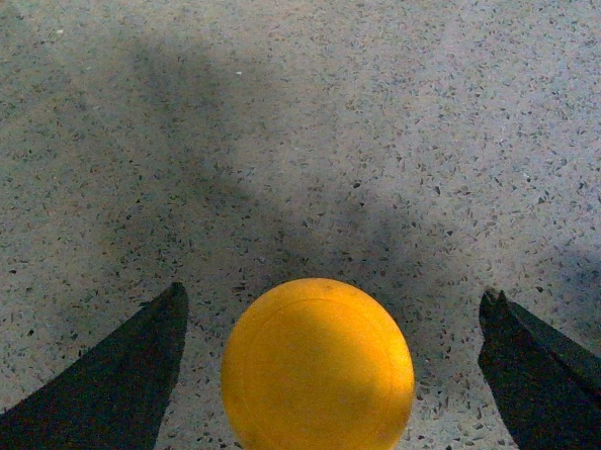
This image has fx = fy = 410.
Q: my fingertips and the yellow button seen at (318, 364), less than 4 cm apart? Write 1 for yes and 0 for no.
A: 1
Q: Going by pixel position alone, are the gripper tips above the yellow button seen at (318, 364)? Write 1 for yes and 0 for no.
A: 1
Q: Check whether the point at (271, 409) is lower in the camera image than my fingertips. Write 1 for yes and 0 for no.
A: 1
